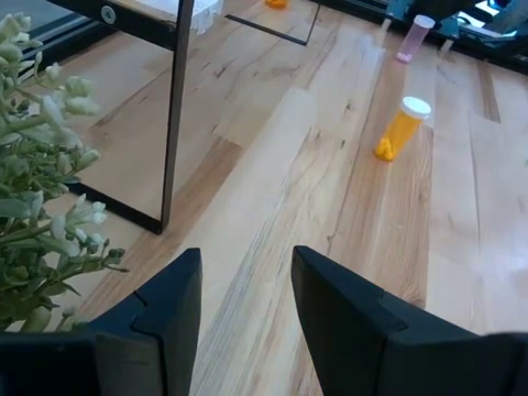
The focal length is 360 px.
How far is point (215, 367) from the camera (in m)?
0.20
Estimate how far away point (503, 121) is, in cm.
46.9
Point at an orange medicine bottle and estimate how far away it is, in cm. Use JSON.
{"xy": [414, 111], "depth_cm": 31.9}
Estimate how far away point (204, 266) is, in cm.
24.6
